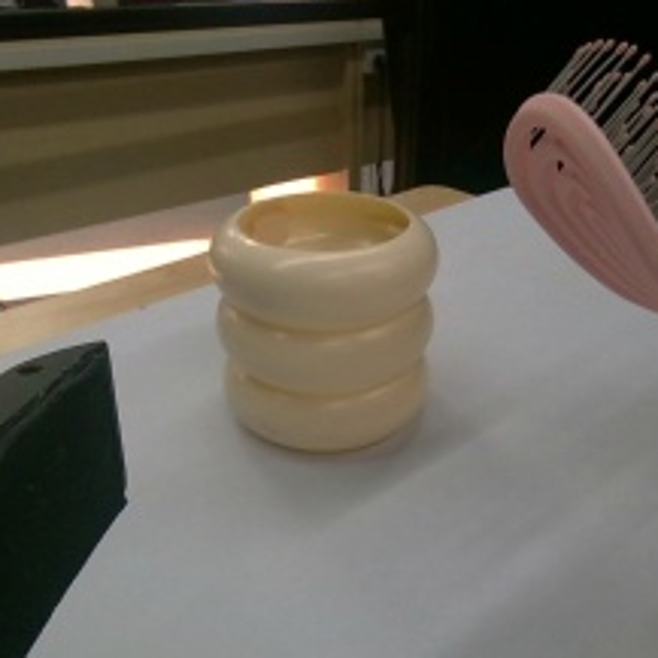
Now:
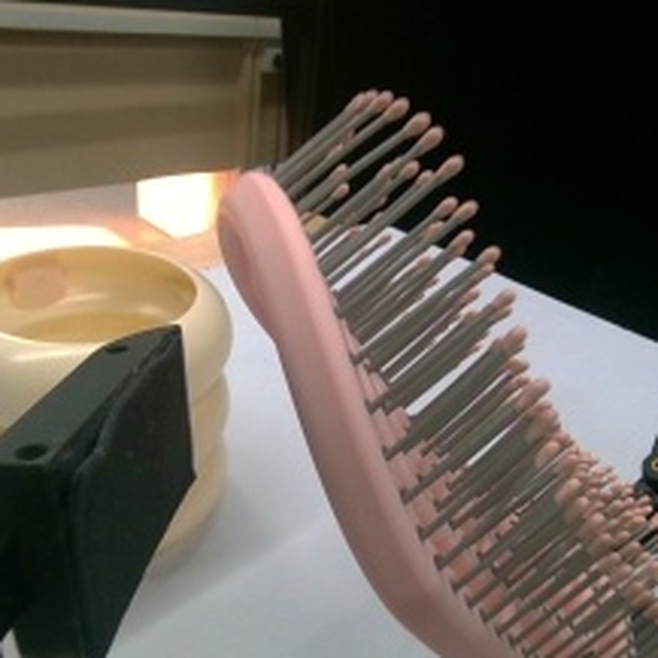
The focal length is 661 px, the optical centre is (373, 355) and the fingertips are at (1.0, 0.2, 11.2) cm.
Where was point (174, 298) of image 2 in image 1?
[378, 233]
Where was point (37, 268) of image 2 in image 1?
[271, 214]
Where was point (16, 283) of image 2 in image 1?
[256, 226]
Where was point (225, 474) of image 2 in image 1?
[426, 386]
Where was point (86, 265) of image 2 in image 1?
[307, 211]
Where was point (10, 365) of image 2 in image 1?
[282, 270]
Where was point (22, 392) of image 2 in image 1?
[289, 290]
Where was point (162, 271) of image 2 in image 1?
[373, 211]
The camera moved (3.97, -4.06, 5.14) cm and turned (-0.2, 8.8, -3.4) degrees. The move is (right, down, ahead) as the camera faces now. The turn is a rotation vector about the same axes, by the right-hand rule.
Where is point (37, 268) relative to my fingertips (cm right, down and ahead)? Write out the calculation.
Match in image 1: (271, 214)
Lens distortion: small
Without the rotation = (271, 214) rotated by (0.2, -8.8, 3.4) degrees = (173, 197)
Parallax in x = 173 - 37 = 136 px
Pixels from centre = 173 - 373 = -200 px
Depth = (focal length · move right - pixels from centre · move ahead) / parallax = (661 · 3.97 - (-200) · 5.14) / 136 = (2624.17 - (-1028)) / 136 = 3652.17 / 136 = 26.9 cm
Right of the camera = (x - centre x) · depth / focal length = (37 - 373) · 26.9 / 661 = -13.7 cm
Down from the camera = (y - centre y) · depth / focal length = (268 - 355) · 26.9 / 661 = -3.5 cm
From the fingertips = (right, down, depth) - fingertips = (-13.7, -3.5, 26.9) - (1.0, 0.2, 11.2) = (-14.7, -3.7, 15.7) cm
Between the fingers? no
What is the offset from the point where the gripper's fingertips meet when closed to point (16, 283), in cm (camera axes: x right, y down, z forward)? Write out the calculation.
Match in image 1: (256, 226)
Lens distortion: small
Without the rotation = (256, 226) rotated by (0.2, -8.8, 3.4) degrees = (156, 208)
Parallax in x = 156 - 16 = 140 px
Pixels from centre = 156 - 373 = -217 px
Depth = (focal length · move right - pixels from centre · move ahead) / parallax = (661 · 3.97 - (-217) · 5.14) / 140 = (2624.17 - (-1115.38)) / 140 = 3739.55 / 140 = 26.7 cm
Right of the camera = (x - centre x) · depth / focal length = (16 - 373) · 26.7 / 661 = -14.4 cm
Down from the camera = (y - centre y) · depth / focal length = (283 - 355) · 26.7 / 661 = -2.9 cm
From the fingertips = (right, down, depth) - fingertips = (-14.4, -2.9, 26.7) - (1.0, 0.2, 11.2) = (-15.4, -3.1, 15.5) cm
Between the fingers? no
